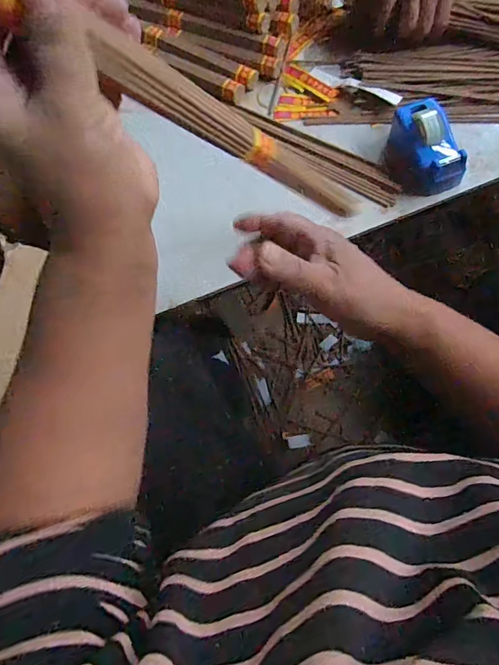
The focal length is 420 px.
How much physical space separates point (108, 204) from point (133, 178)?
0.69 inches

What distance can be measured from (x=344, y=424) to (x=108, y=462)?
0.628 meters

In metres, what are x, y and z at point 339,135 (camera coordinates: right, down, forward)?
(0.114, -0.249, 0.494)

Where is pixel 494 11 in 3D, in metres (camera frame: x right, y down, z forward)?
(0.322, -0.420, 0.460)

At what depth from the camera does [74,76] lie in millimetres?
172

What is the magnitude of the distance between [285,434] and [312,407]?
0.072 meters

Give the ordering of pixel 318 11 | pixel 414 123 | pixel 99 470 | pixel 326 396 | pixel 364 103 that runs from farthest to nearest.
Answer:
pixel 326 396
pixel 318 11
pixel 364 103
pixel 414 123
pixel 99 470

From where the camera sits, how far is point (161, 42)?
539 mm

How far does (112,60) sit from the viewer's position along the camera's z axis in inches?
7.50

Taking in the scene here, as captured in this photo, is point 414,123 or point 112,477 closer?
point 112,477

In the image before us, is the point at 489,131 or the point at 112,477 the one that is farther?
the point at 489,131

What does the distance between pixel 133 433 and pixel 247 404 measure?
57.5 centimetres

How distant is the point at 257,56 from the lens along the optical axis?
20.47 inches

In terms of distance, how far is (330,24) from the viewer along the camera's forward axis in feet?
1.772

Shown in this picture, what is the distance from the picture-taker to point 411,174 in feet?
1.444

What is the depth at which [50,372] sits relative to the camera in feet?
0.761

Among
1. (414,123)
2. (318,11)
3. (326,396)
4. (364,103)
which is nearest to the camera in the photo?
(414,123)

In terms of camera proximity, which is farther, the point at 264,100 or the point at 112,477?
the point at 264,100

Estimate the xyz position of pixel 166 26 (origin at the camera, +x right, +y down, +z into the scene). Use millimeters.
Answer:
(-117, -430, 549)

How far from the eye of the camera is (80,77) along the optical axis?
17.4 cm

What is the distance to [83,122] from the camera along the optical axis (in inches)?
6.95

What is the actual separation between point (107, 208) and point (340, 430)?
72.1 centimetres

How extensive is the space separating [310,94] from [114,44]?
1.312ft
